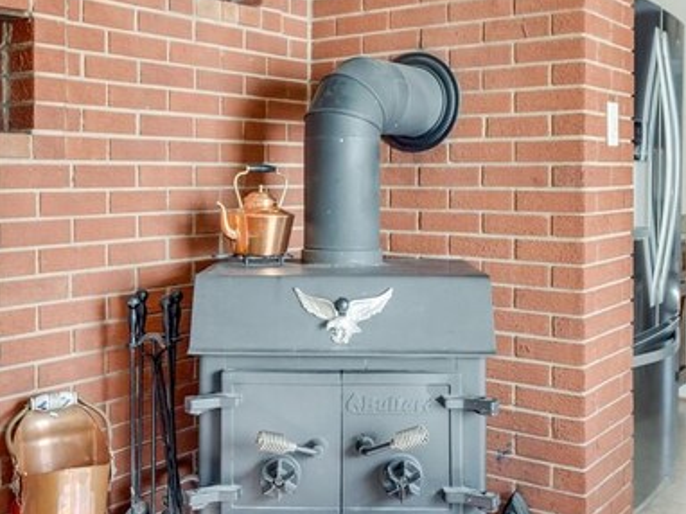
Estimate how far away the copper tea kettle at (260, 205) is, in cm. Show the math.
Edges: (259, 164), (259, 258)
True span ≈ 22.6 cm
Apparent span = 258 − 164 = 94 px
Focal length ≈ 940 px
Depth = focal length × true span / apparent span = 940 × 22.6 / 94 = 226.0 cm
